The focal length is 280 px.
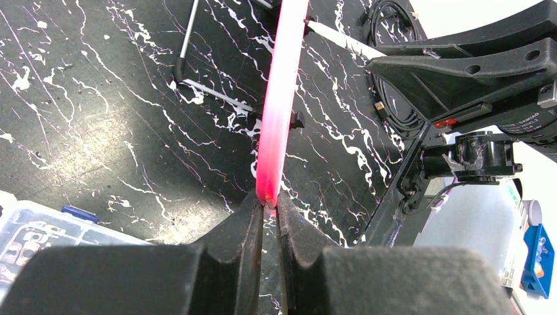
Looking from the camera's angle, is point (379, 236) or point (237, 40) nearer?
point (237, 40)

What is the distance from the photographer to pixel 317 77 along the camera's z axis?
1.394 ft

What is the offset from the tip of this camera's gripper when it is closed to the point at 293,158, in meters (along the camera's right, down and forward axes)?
(0.029, -0.020, 0.236)

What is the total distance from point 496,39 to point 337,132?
0.804 feet

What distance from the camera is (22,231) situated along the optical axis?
211 millimetres

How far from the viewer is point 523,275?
0.836 meters

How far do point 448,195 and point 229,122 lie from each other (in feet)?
1.736

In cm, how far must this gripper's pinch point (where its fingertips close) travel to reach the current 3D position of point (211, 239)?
6.9

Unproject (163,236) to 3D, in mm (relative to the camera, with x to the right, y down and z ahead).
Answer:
(-110, 77, 284)

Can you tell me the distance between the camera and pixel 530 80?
18.8 cm

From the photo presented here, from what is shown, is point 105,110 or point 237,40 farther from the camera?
point 237,40

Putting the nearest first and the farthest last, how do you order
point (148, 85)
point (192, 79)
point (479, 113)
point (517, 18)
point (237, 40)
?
1. point (517, 18)
2. point (479, 113)
3. point (148, 85)
4. point (192, 79)
5. point (237, 40)

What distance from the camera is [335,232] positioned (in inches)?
16.42

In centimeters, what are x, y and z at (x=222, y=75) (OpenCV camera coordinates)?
(-6.0, -10.0, 33.7)

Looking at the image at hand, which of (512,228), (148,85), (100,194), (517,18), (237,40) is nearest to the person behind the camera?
(517,18)

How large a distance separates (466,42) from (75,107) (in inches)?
13.13

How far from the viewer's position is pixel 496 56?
0.661 feet

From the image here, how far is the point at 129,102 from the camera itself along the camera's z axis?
0.277 meters

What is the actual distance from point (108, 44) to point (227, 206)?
0.668 feet

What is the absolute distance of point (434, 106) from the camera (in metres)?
0.256

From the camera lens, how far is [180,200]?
29.7 cm

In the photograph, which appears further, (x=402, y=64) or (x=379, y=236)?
(x=379, y=236)

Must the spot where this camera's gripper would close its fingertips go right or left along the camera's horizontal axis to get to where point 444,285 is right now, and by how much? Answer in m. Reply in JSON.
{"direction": "right", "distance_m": 0.021}

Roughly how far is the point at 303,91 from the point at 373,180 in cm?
19.6

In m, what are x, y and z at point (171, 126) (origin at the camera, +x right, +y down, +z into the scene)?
(-0.107, -0.035, 0.298)

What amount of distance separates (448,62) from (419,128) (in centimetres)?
38.2

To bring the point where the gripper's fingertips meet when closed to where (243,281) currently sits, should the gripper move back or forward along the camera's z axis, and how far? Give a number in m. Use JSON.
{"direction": "back", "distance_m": 0.100}
